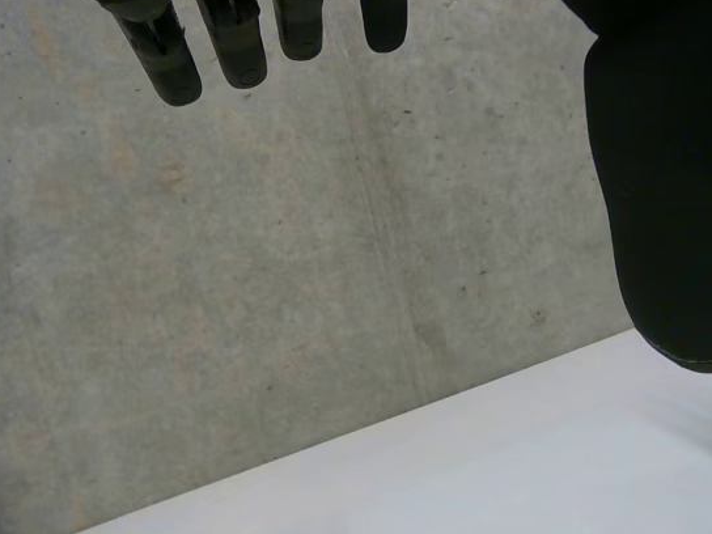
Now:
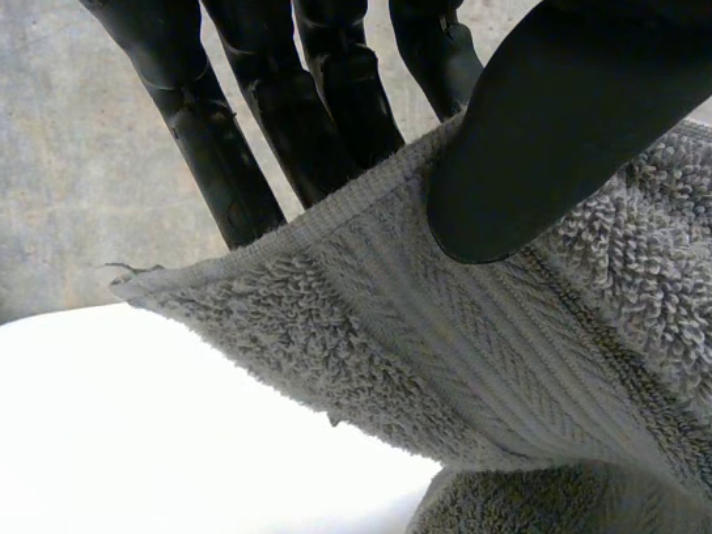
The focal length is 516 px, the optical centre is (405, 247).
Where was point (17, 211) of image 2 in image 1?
[17, 445]
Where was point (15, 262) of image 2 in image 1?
[18, 496]
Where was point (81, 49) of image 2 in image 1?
[65, 279]
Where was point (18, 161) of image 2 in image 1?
[14, 397]
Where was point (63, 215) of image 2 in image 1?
[63, 439]
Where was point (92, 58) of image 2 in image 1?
[76, 285]
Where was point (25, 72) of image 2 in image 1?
[13, 312]
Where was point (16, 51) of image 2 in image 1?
[3, 295]
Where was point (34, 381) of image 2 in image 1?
out of view
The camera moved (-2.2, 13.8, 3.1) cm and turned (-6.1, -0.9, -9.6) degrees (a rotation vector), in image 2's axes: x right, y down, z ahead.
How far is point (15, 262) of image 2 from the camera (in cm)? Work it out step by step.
In image 1: (18, 496)
Lens distortion: small
Corrected for the turn = (18, 496) rotated by (6.1, 0.9, 9.6) degrees = (15, 366)
Shift in y = 366 - 262 = 104 px
Pixels from centre = 366 - 247 = 119 px
Depth = (focal length · move down - pixels from centre · move ahead) / shift = (516 · 13.8 - 119 · 3.1) / 104 = (7120.8 - 368.9) / 104 = 6751.9 / 104 = 64.9 cm
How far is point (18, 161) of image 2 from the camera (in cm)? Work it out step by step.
In image 1: (14, 397)
Lens distortion: small
Corrected for the turn = (14, 397) rotated by (6.1, 0.9, 9.6) degrees = (19, 274)
Shift in y = 274 - 161 = 113 px
Pixels from centre = 274 - 247 = 27 px
Depth = (focal length · move down - pixels from centre · move ahead) / shift = (516 · 13.8 - 27 · 3.1) / 113 = (7120.8 - 83.7) / 113 = 7037.1 / 113 = 62.3 cm
